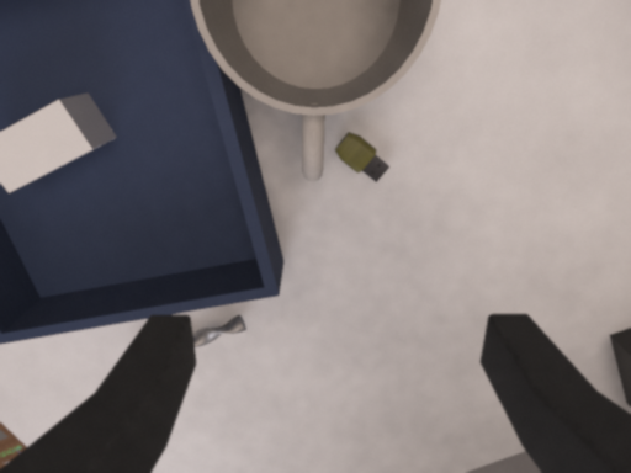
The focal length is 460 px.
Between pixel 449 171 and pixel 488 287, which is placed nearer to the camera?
pixel 449 171

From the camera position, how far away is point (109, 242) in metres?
0.289

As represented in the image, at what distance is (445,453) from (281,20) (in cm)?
33.6

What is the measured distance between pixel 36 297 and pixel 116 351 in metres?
0.064

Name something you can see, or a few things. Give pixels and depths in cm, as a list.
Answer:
- mug (316,54): 24.4 cm
- plug (361,157): 25.9 cm
- block (51,139): 23.2 cm
- tray (137,187): 27.4 cm

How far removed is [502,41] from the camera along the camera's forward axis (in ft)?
0.804

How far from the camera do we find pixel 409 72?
0.251 metres

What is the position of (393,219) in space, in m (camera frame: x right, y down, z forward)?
(0.049, -0.010, 0.286)

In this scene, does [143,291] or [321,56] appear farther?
[143,291]

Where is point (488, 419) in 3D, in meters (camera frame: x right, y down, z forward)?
(0.133, 0.140, 0.350)

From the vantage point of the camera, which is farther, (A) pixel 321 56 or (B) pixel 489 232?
(B) pixel 489 232

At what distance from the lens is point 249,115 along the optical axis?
0.855 feet

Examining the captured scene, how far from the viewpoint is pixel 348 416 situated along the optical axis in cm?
35.0

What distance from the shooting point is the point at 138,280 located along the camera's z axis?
299 mm

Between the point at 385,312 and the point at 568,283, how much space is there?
123 millimetres

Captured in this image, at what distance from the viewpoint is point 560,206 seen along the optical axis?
28.2cm

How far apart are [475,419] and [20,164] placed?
0.347m

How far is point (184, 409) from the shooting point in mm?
347
